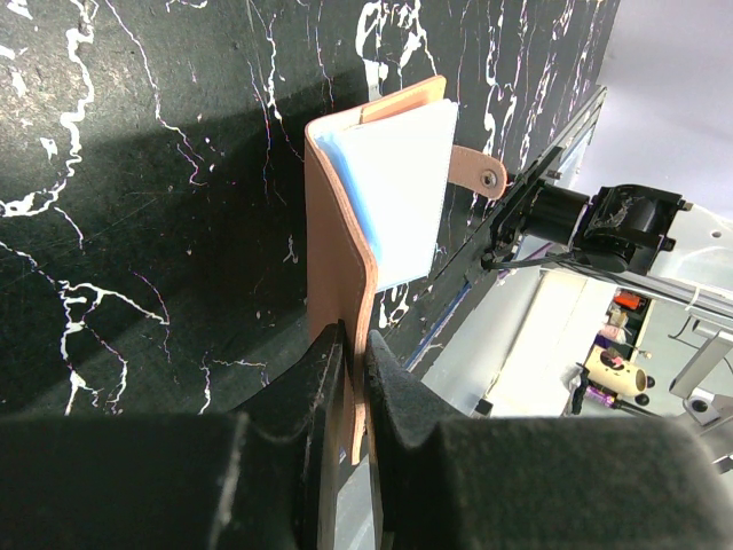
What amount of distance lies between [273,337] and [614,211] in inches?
15.54

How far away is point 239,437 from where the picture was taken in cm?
3.8

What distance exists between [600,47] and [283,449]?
676 millimetres

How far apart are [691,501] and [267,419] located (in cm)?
5.9

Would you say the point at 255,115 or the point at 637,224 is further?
the point at 637,224

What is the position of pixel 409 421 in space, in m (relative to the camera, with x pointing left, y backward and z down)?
(-0.008, -0.074, 0.024)

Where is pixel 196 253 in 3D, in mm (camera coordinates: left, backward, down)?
(56, -155, -8)

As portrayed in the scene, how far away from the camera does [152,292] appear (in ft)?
0.48

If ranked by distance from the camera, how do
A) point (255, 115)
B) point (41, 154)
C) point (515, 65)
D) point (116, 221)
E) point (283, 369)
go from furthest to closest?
point (515, 65) > point (283, 369) > point (255, 115) > point (116, 221) > point (41, 154)

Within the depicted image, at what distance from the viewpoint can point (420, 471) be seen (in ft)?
0.14

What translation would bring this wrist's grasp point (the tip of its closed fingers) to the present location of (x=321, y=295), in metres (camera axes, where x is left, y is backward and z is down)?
(0.012, -0.016, -0.013)

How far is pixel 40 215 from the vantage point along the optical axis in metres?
0.11

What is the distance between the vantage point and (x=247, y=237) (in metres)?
0.17

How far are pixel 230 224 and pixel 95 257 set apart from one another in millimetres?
48

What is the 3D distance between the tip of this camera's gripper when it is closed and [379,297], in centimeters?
14.5

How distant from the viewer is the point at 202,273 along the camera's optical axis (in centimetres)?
16.0

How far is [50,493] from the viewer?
0.100ft

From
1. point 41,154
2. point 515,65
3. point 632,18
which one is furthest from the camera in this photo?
point 632,18

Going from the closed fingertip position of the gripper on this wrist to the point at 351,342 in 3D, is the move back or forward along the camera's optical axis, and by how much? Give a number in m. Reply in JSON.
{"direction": "back", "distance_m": 0.023}

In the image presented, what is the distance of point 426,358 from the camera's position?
435 millimetres

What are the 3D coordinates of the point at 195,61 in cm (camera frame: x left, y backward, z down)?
(4.7, -12.7, -6.2)

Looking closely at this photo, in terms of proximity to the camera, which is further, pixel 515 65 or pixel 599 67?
pixel 599 67

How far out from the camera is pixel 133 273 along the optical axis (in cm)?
13.7

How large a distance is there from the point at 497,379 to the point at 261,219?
877 mm

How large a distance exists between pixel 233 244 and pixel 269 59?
0.07m

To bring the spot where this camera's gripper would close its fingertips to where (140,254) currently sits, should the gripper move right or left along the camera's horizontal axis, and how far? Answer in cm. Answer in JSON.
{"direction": "left", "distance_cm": 6.5}

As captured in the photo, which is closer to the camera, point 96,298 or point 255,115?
point 96,298
